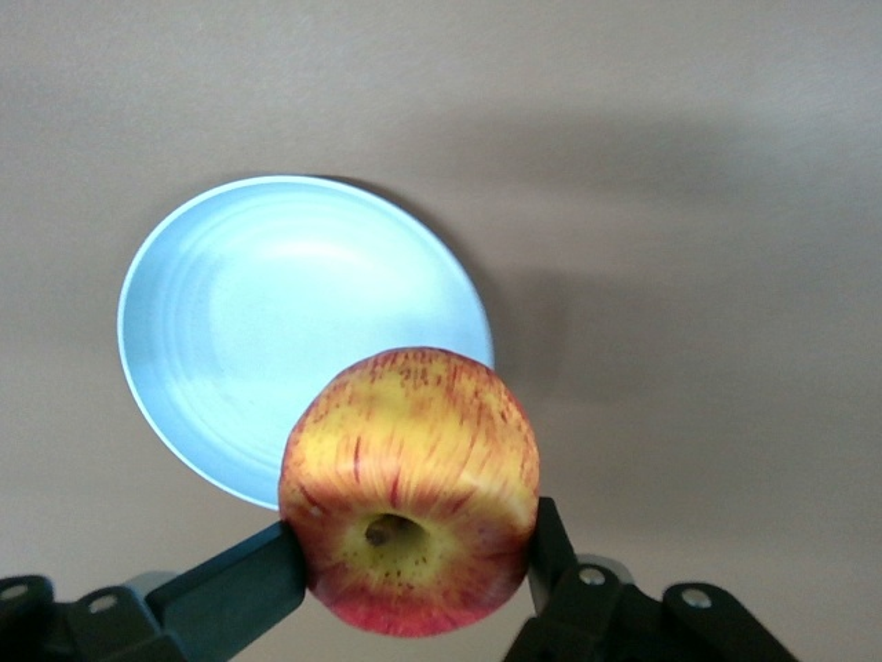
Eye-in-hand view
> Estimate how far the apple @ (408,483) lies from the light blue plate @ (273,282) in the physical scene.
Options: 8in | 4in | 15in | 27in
8in
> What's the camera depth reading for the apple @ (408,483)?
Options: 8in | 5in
5in
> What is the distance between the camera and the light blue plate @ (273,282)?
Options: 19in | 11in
11in
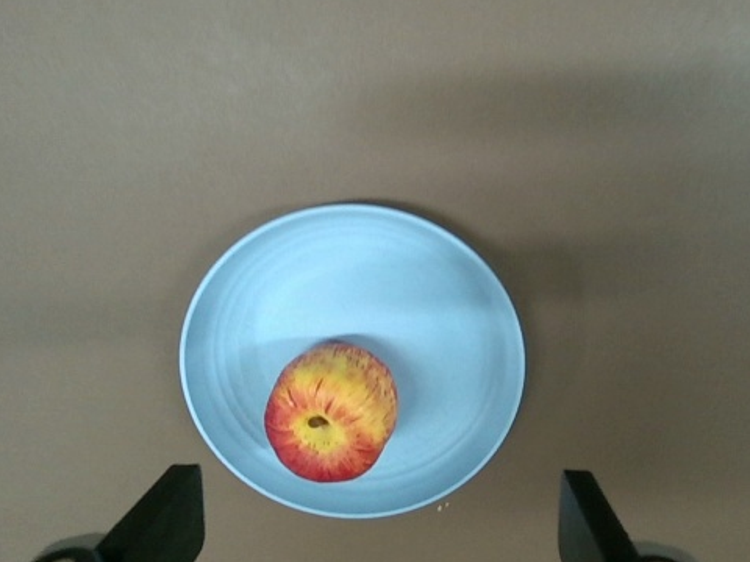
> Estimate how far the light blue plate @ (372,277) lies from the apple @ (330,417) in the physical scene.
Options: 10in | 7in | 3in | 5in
3in
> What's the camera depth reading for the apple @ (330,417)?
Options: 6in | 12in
12in
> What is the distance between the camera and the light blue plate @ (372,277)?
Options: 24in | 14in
14in
